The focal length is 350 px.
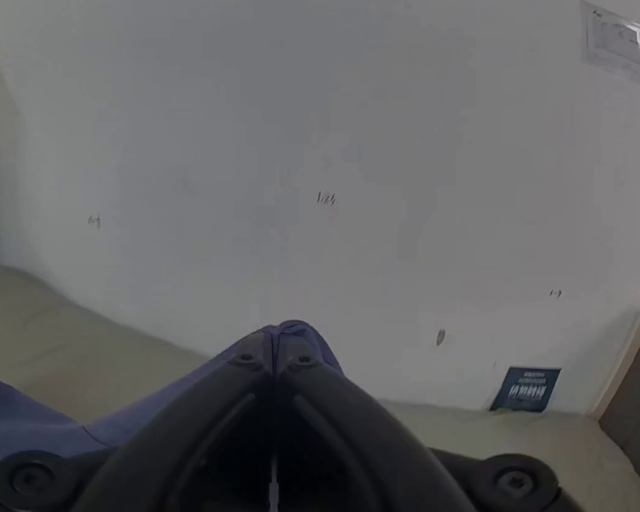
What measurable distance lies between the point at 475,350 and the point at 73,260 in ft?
3.83

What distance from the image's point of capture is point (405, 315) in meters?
0.81

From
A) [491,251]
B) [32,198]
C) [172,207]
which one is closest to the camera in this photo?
[491,251]

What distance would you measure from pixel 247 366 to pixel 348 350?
2.618 feet

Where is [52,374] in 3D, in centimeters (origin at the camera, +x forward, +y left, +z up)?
(60.4, 57.3, -29.8)

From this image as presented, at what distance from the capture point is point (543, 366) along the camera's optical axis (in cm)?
81.7

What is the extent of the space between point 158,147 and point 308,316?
0.56 metres

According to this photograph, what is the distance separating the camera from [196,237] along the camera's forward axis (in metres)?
0.82

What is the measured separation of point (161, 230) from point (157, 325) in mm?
288

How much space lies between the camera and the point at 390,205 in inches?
29.32

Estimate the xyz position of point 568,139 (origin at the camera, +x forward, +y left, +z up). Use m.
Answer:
(0.649, -0.581, 0.231)

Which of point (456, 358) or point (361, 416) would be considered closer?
point (361, 416)

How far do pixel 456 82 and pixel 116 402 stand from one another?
3.222 ft

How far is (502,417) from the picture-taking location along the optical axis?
31.63 inches

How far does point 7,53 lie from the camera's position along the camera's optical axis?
0.74 meters

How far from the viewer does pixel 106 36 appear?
2.277ft

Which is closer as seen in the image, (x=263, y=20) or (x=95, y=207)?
(x=263, y=20)

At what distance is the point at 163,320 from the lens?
0.91 m

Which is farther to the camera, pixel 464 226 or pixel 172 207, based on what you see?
pixel 172 207

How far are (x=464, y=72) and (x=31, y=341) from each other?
1193 mm

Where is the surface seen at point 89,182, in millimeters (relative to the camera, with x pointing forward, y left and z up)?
(827, 649, 184)

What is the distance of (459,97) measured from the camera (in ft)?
2.15

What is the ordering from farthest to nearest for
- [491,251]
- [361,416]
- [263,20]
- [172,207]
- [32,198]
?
1. [32,198]
2. [172,207]
3. [491,251]
4. [263,20]
5. [361,416]
